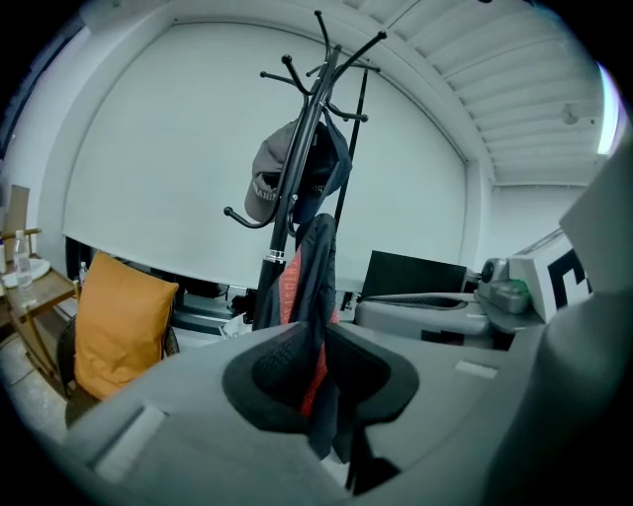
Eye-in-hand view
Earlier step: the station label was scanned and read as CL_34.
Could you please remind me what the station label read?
CL_34
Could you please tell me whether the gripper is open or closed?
The gripper looks closed, or nearly so, with its fingertips close together.
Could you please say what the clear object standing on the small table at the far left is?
A plastic bottle
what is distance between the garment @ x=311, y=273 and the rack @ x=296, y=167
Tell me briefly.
Just about 22.2 cm.
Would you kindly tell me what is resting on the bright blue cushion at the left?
The cushion is orange-tan, not blue, and nothing is resting on it.
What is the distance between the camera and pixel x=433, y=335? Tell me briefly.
About 7.3 cm.
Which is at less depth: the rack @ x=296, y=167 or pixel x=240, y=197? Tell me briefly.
Should be the rack @ x=296, y=167.
